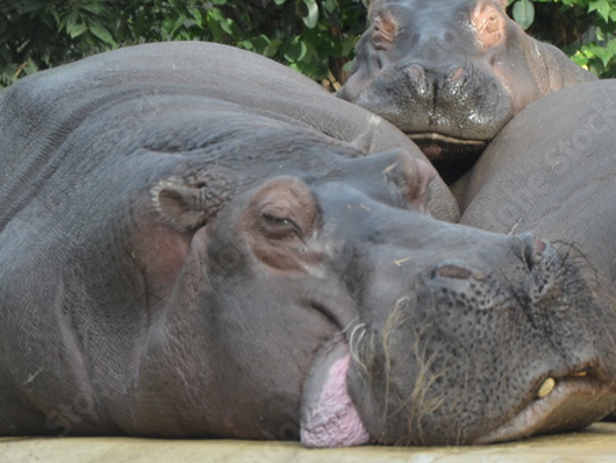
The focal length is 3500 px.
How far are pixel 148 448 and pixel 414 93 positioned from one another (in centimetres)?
454

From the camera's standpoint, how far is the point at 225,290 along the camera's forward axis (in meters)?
7.98

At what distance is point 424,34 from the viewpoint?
12733mm

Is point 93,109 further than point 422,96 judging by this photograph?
No

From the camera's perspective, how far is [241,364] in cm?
789

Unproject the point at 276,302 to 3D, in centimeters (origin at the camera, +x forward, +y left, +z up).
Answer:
(784, 7, -16)

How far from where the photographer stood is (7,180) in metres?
9.57

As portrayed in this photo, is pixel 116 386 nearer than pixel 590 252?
Yes

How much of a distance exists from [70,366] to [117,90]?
140cm

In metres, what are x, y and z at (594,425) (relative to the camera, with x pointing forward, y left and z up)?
(9.17, -0.75, -0.51)

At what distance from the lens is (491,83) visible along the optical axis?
41.7 ft

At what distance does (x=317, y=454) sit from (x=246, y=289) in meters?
0.73

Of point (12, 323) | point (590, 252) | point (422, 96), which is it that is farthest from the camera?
point (422, 96)

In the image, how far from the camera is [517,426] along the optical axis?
757 centimetres

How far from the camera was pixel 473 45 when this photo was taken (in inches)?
508

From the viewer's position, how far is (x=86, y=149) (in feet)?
30.1

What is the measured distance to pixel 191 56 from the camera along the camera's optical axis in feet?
35.2

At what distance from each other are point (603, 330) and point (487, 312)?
410 millimetres

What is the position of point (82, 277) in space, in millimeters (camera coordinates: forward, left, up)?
(8562, 551, -111)

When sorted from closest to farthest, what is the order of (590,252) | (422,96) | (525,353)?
(525,353) < (590,252) < (422,96)

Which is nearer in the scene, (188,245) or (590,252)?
(188,245)

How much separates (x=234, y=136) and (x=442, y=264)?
4.38ft

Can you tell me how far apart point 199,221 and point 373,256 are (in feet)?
2.18
